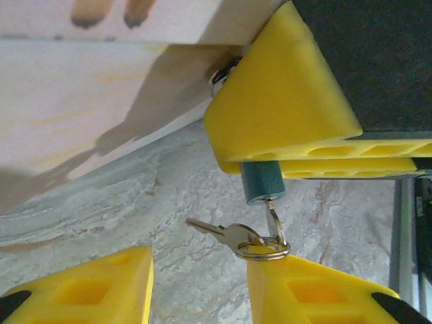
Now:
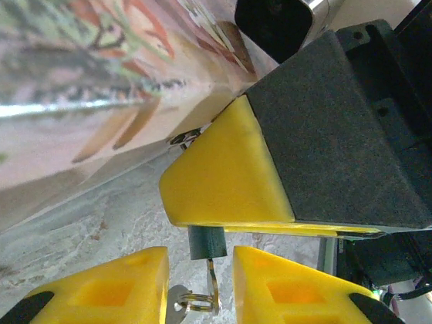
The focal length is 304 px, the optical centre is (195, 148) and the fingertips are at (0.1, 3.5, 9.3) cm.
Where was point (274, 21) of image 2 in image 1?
out of view
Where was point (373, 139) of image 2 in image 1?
out of view
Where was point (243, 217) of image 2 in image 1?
[298, 138]
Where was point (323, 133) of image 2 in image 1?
[393, 28]
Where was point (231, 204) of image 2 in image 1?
[283, 126]
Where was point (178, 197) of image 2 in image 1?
[225, 130]
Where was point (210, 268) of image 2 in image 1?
[270, 208]
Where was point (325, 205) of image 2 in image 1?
[402, 111]
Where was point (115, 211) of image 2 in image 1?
[168, 169]
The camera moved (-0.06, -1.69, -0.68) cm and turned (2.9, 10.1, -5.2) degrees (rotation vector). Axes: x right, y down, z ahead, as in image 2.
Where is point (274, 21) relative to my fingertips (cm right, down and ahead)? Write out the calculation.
In image 1: out of view, so can't triangulate
Depth by eye ≈ 13.6 cm
Right of the camera = (x − centre x) × depth ÷ focal length = (274 − 195) × 13.6 ÷ 304 = 3.5 cm
Down from the camera = (y − centre y) × depth ÷ focal length = (21 − 148) × 13.6 ÷ 304 = -5.7 cm
From the fingertips = (right, down, depth) − fingertips = (3.5, -5.7, 13.6) − (0.1, 3.5, 9.3) = (3.4, -9.2, 4.3) cm
Between the fingers? no
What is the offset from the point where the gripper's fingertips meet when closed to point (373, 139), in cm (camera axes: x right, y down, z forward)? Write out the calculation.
In image 1: out of view, so can't triangulate
Depth by eye ≈ 7.9 cm
Right of the camera = (x − centre x) × depth ÷ focal length = (373 − 195) × 7.9 ÷ 304 = 4.6 cm
Down from the camera = (y − centre y) × depth ÷ focal length = (139 − 148) × 7.9 ÷ 304 = -0.2 cm
From the fingertips = (right, down, depth) − fingertips = (4.6, -0.2, 7.9) − (0.1, 3.5, 9.3) = (4.5, -3.7, -1.4) cm
Between the fingers? no
